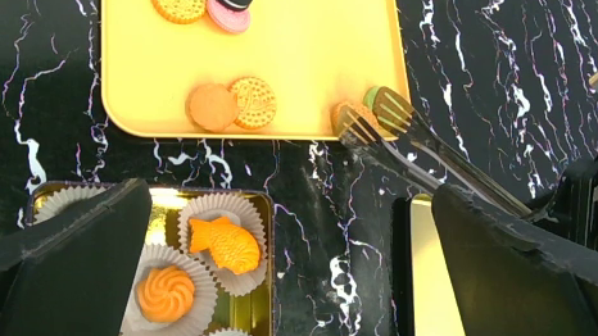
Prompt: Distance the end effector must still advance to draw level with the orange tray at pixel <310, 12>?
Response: 13.6 in.

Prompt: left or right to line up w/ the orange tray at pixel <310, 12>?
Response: Right.

